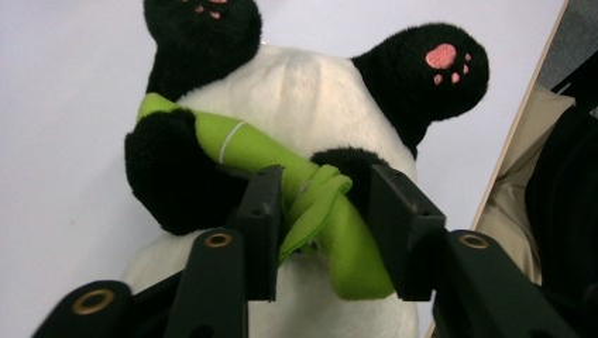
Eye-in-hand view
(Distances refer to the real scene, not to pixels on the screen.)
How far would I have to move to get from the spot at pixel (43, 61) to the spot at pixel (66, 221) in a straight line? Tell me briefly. Close to 13.6 centimeters.
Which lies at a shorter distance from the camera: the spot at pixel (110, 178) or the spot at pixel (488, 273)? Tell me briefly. The spot at pixel (488, 273) is closest.
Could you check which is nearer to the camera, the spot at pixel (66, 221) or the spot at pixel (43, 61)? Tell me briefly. That would be the spot at pixel (66, 221).
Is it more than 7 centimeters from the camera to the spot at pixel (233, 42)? yes
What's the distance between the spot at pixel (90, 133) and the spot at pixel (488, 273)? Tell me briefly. The distance is about 26.3 centimeters.
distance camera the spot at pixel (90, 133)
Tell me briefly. Around 23.0 centimeters.
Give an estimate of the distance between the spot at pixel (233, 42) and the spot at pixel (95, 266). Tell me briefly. It comes to 17.5 centimeters.
